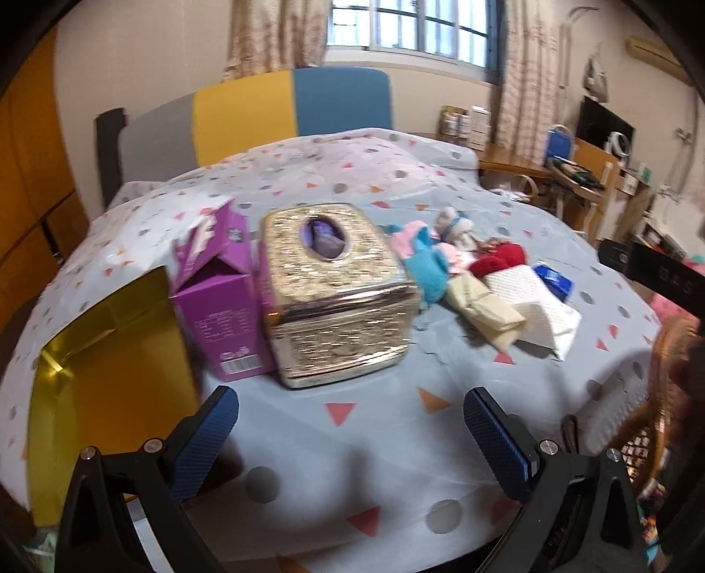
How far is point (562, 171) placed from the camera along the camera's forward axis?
110.1cm

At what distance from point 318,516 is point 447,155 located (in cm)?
94.3

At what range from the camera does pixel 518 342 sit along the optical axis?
0.27 meters

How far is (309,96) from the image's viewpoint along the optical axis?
75.5cm

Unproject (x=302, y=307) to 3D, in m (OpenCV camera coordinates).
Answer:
(-0.032, 0.000, 0.182)

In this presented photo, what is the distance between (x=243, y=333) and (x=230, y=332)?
11 mm

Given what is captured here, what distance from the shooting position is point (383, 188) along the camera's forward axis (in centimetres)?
54.0

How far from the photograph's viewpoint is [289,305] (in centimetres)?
18.1

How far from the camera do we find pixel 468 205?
1.703 ft

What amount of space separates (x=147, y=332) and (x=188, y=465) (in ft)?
1.02

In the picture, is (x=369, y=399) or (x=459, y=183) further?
(x=459, y=183)

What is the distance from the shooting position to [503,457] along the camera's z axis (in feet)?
0.22

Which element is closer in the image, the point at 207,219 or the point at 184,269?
the point at 184,269

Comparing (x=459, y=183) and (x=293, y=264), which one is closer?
(x=293, y=264)

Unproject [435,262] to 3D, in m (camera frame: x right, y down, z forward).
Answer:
(0.093, -0.049, 0.279)

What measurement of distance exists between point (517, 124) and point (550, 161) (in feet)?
1.29

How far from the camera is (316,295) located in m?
0.18
